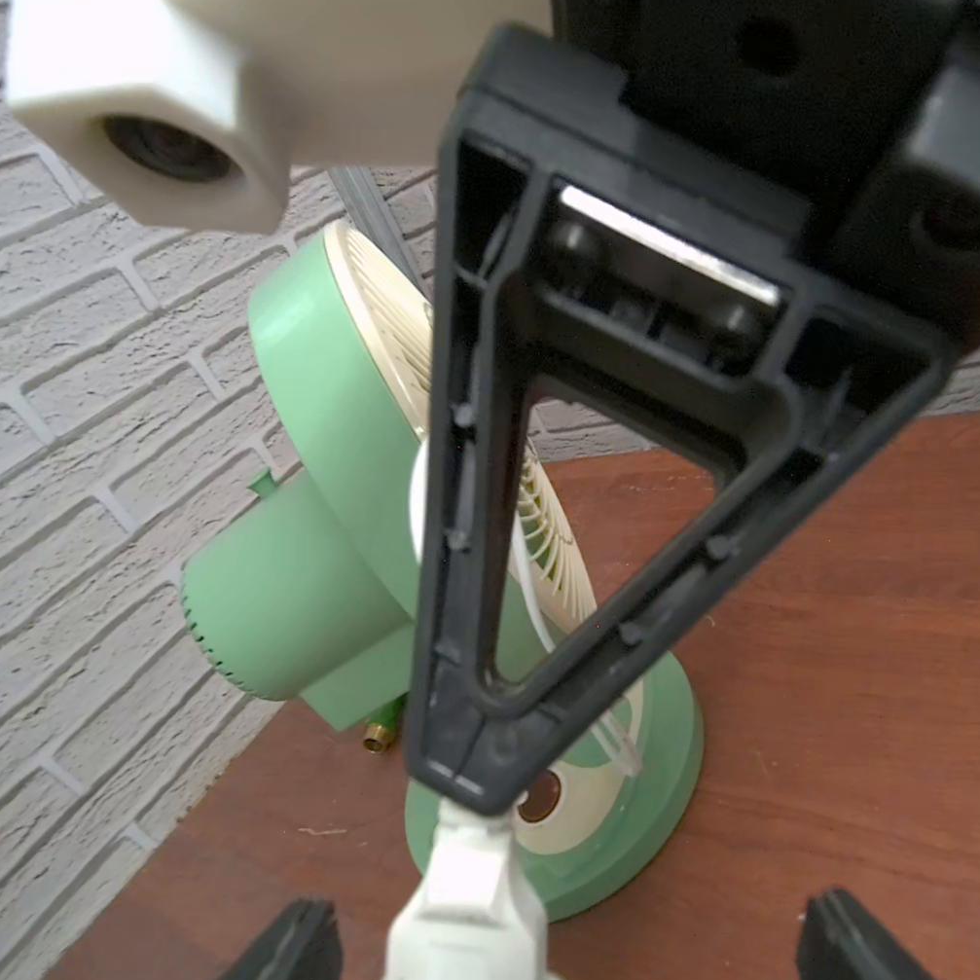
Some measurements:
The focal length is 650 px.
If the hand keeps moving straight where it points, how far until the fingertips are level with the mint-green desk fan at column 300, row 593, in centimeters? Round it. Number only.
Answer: 20
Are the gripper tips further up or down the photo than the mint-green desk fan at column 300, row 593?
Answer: down
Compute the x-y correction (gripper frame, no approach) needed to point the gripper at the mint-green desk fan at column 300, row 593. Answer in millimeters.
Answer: 130 left, then 73 down
